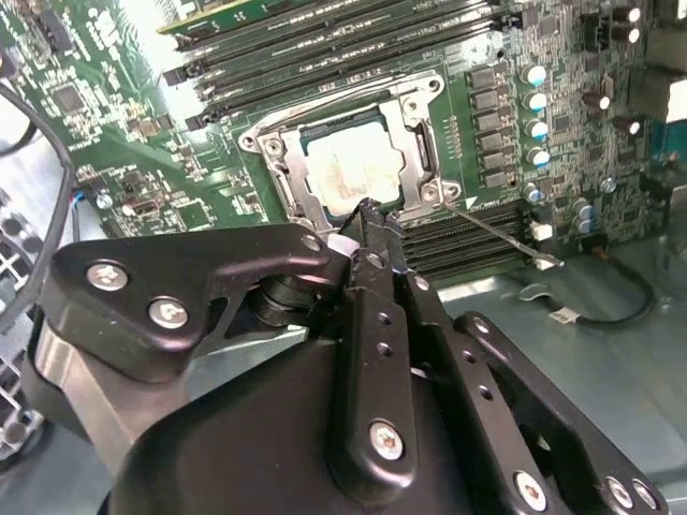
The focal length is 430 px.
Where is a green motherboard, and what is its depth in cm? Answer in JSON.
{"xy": [204, 115], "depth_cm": 20.0}
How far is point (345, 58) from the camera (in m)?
0.192
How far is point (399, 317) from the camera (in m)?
0.096
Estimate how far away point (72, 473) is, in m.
0.225
